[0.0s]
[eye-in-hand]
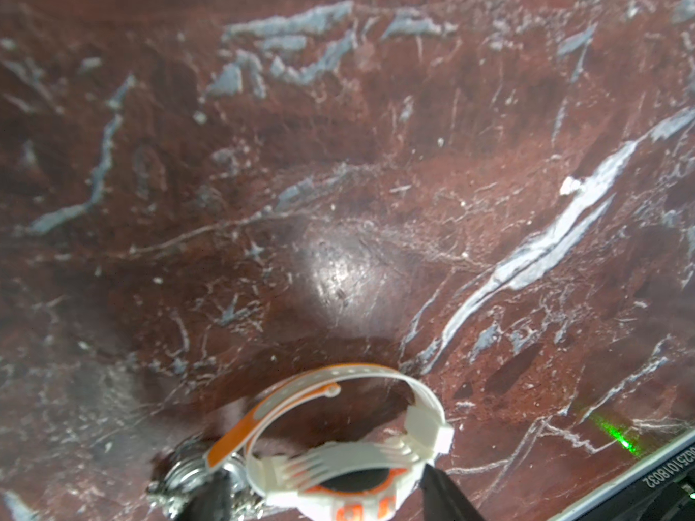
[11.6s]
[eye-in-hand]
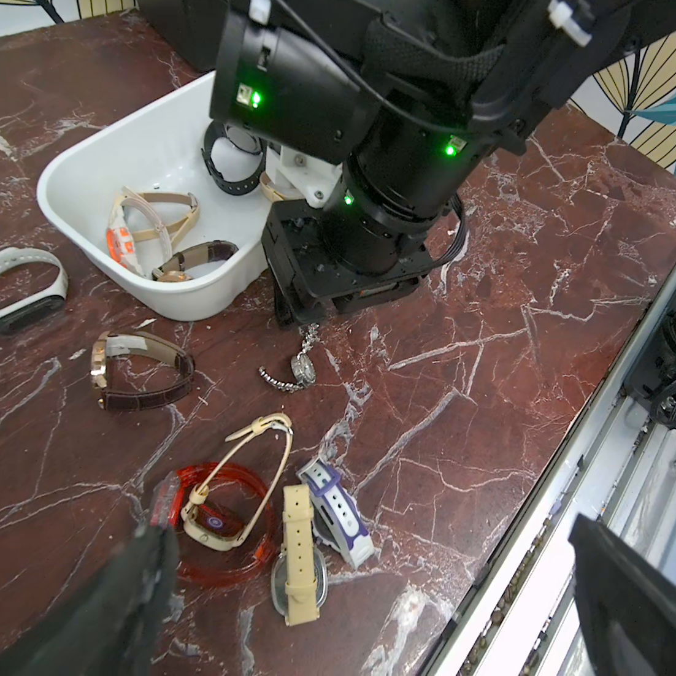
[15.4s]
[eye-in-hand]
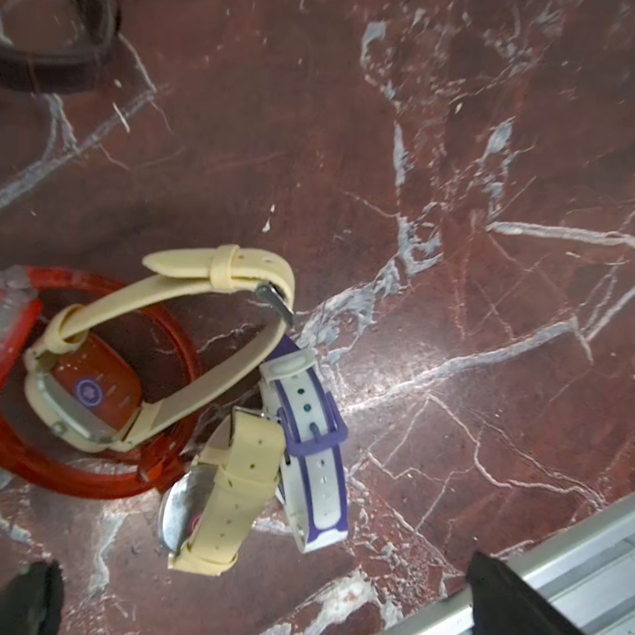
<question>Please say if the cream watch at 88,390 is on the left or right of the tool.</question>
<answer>Left</answer>
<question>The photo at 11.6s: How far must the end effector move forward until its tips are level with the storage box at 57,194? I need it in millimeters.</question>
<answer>252 mm</answer>
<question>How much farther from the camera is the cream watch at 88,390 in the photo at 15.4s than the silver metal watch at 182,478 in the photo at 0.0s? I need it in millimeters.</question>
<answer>27 mm</answer>
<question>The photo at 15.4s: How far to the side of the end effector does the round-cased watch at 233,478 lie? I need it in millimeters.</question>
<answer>Left by 8 mm</answer>
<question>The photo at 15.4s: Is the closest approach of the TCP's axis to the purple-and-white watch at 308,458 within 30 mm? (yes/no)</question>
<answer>Yes</answer>
